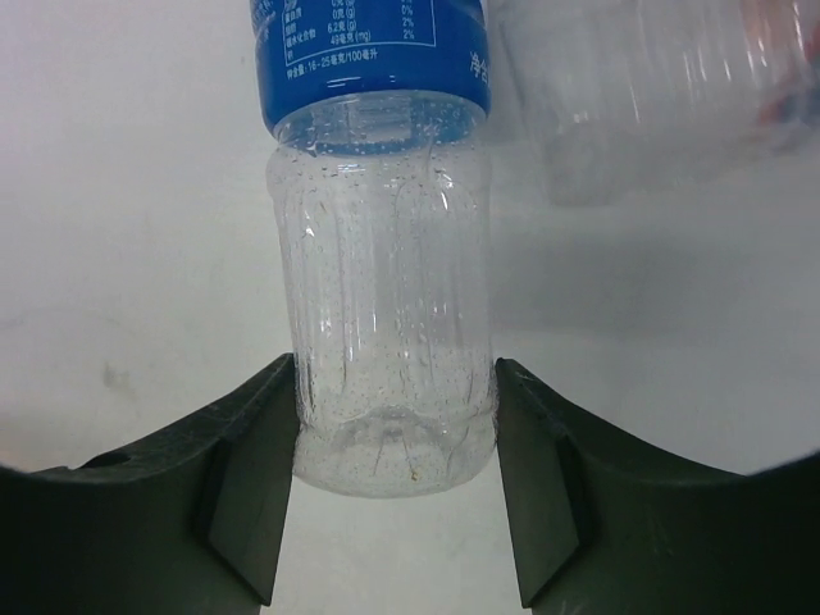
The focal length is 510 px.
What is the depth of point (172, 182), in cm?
21.8
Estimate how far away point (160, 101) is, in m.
0.21
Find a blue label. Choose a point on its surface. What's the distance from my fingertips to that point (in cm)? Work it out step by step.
Where the fingertips would meet: pixel (397, 369), depth: about 14.9 cm
Blue label: pixel (323, 50), depth: about 11.5 cm
Ahead = object depth - fingertip depth = 11.5 - 14.9 = -3.4 cm
Right of the fingertips: about -1.6 cm
Down from the fingertips: about -7.7 cm
Total distance = sqrt(ahead^2 + right^2 + down^2) = sqrt((-3.4)^2 + (-1.6)^2 + (-7.7)^2) = 8.6 cm
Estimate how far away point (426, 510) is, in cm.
22.8
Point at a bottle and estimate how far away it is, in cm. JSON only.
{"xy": [374, 89], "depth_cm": 11.4}
